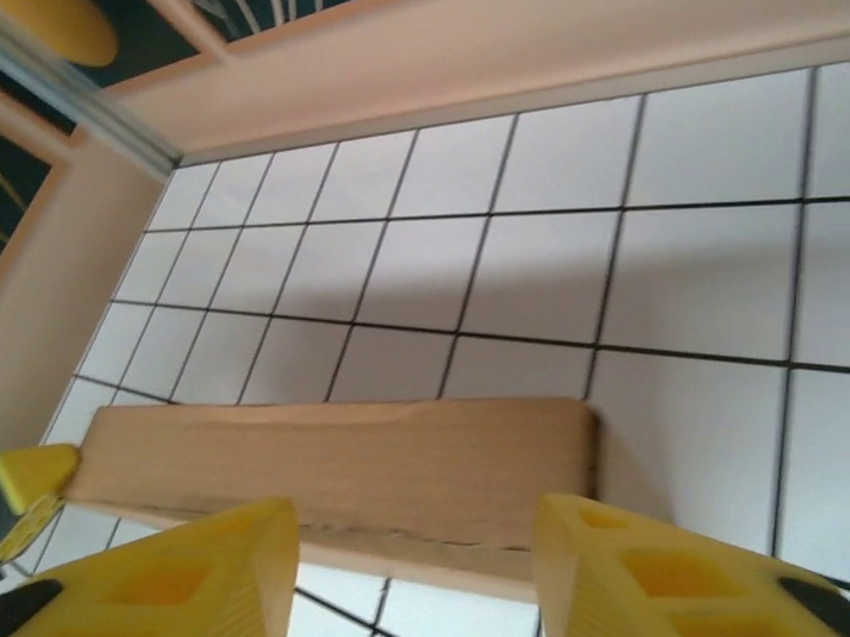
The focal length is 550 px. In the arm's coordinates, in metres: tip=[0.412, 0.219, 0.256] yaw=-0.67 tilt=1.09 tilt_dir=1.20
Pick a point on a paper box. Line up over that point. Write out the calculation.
Paper box: pixel (347, 460)
Going straight down, the gripper lands at: (659, 608)
Error right in the picture ≈ -0.072 m
Error up in the picture ≈ 0.044 m
Picture right, in the arm's axes = (cos(yaw), sin(yaw)) = (cos(-0.67), sin(-0.67)) = (0.784, -0.621)
Picture up, in the arm's axes = (-sin(yaw), cos(yaw)) = (0.621, 0.784)
Move = error right × picture right + error up × picture up = -0.072 × (0.784, -0.621) + 0.044 × (0.621, 0.784) = (-0.029, 0.079) m
Target = tip + move = (0.412, 0.219) + (-0.029, 0.079) = (0.383, 0.298) m
Distance to move = √((-0.029)² + 0.079²) = 0.084 m
Lined up before the move (within 0.02 m)? 0.084 ≥ 0.02, so no
